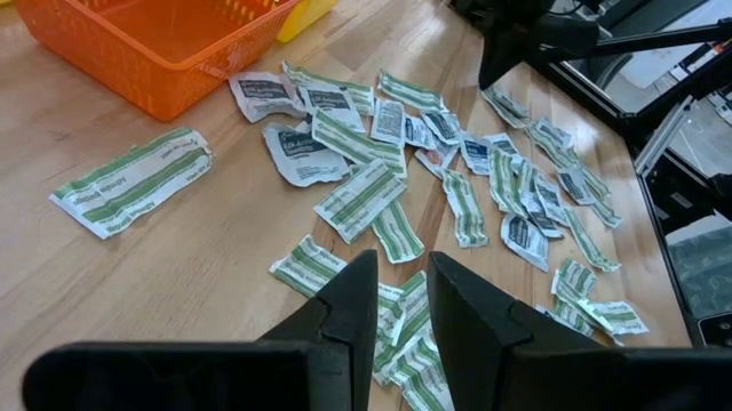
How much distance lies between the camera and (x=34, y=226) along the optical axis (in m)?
0.17

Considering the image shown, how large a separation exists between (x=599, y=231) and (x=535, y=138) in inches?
5.67

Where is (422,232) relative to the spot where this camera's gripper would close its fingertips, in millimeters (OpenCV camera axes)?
(32, 0, 182)

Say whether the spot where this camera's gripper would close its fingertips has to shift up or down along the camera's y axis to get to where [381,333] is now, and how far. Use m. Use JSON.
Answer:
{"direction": "down", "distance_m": 0.056}

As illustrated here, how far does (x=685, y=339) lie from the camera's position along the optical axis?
1.283ft

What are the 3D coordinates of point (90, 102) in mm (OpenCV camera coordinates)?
(-165, -63, 218)

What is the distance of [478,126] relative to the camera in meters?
0.44

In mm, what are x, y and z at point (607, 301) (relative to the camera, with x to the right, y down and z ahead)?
(234, 92, 359)

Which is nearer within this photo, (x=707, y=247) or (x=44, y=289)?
(x=44, y=289)

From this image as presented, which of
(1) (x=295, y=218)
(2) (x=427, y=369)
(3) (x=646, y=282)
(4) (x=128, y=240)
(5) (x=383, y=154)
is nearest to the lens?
(4) (x=128, y=240)

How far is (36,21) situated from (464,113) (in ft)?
1.25

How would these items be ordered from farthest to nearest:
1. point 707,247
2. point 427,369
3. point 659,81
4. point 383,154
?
point 659,81 → point 707,247 → point 383,154 → point 427,369

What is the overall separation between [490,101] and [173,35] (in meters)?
0.38

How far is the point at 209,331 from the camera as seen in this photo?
0.18 meters

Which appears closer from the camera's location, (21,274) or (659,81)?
(21,274)

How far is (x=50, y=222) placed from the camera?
174mm

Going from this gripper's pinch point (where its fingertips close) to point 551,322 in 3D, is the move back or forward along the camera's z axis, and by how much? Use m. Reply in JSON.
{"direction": "back", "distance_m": 0.045}

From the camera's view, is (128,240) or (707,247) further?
(707,247)

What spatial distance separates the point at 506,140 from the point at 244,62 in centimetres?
31.1

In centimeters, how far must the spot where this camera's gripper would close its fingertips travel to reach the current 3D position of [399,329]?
13.0

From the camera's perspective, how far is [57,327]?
15.4 cm

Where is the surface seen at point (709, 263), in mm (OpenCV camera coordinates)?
(2036, 326, 2186)

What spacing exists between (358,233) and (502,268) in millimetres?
136

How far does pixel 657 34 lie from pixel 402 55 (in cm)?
45.5

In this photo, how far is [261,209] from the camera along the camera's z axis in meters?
0.23

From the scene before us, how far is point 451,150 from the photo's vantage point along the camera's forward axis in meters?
0.38

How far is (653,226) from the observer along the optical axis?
0.53m
